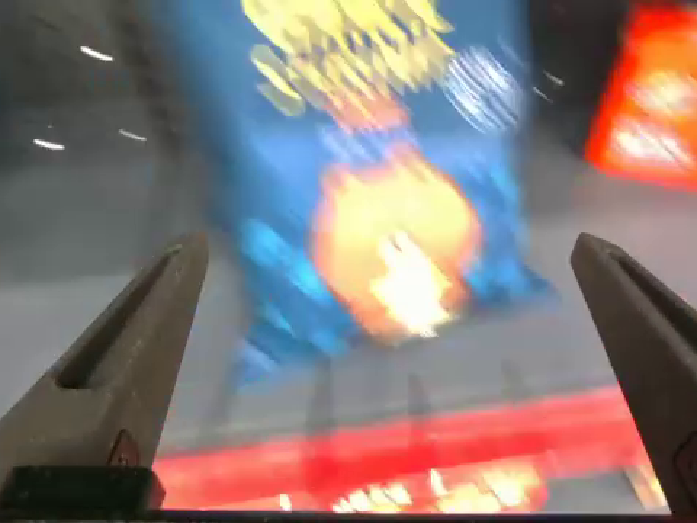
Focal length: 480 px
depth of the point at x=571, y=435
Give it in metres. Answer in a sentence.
Relative to the camera, the point at x=571, y=435 sits at a depth of 0.262 metres.
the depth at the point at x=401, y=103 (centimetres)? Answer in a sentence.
The point at x=401, y=103 lies at roughly 26.2 centimetres from the camera.
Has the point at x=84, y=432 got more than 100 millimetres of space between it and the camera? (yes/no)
No
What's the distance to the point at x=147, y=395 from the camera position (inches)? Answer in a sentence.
The z-distance from the camera to the point at x=147, y=395 is 3.4 inches.
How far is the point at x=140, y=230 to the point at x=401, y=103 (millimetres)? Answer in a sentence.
In the real scene, the point at x=140, y=230 and the point at x=401, y=103 are separated by 235 millimetres, point to point.
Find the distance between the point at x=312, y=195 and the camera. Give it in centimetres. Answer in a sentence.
The z-distance from the camera to the point at x=312, y=195 is 24.9 centimetres.
